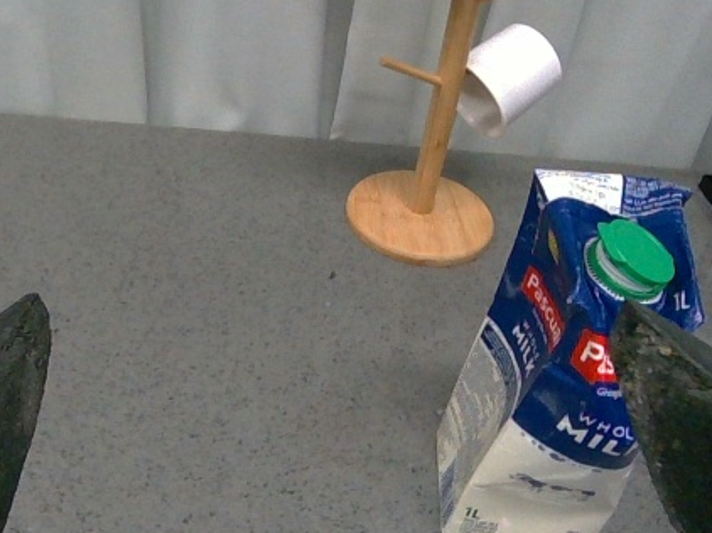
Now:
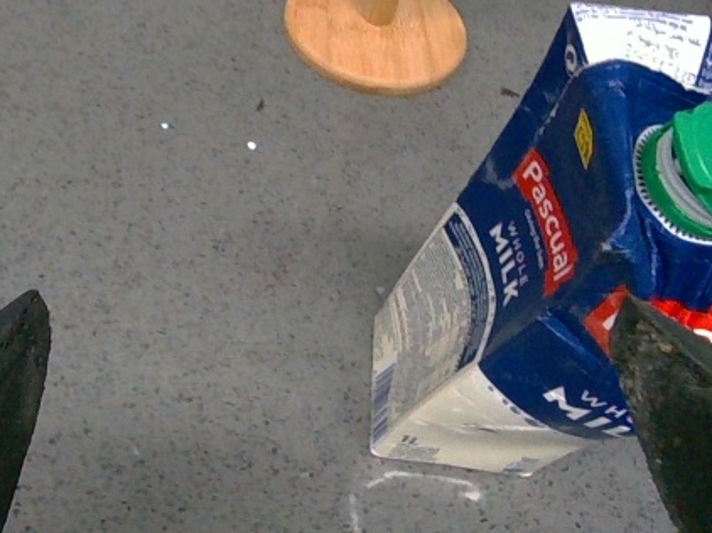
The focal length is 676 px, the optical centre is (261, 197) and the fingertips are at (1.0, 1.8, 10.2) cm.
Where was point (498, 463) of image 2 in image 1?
out of view
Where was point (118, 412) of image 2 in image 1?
[236, 500]
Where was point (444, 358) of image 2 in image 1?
[490, 432]
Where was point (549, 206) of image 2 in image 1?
[545, 301]
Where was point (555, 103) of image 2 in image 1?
[536, 230]
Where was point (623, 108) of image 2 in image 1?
[570, 223]
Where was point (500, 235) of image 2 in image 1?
[519, 331]
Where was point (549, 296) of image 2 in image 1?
[550, 355]
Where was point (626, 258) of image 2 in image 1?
[583, 308]
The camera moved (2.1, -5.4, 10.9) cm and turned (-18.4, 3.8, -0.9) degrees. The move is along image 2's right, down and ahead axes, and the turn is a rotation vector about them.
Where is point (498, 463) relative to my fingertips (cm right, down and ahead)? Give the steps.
Match in image 1: out of view, so can't triangulate
Depth by eye ≈ 28.5 cm
Right of the camera = (x − centre x) × depth / focal length = (498 − 261) × 28.5 / 676 = 10.0 cm
Down from the camera = (y − centre y) × depth / focal length = (463 − 197) × 28.5 / 676 = 11.2 cm
Offset = (right, down, depth) − fingertips = (10.0, 11.2, 28.5) − (1.0, 1.8, 10.2) = (9.0, 9.4, 18.3) cm
Would closing now pinch that exact spot? no
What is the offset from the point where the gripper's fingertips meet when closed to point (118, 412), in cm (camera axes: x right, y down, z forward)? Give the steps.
Match in image 1: (236, 500)
Lens distortion: small
Corrected for the turn = (236, 500) rotated by (18.4, -3.8, 0.9) degrees = (192, 265)
Disparity in y = 265 − 412 = -147 px
Pixels from centre = 265 − 197 = 68 px
Depth = (focal length × move down − pixels from centre × move ahead) / disparity = (676 × (-5.4) − 68 × 10.9) / (-147) = (-3650.4 − 741.2) / (-147) = -4391.6 / (-147) = 29.9 cm
Right of the camera = (x − centre x) × depth / focal length = (118 − 261) × 29.9 / 676 = -6.3 cm
Down from the camera = (y − centre y) × depth / focal length = (412 − 197) × 29.9 / 676 = 9.5 cm
Offset = (right, down, depth) − fingertips = (-6.3, 9.5, 29.9) − (1.0, 1.8, 10.2) = (-7.3, 7.7, 19.7) cm
Would closing now pinch that exact spot? no
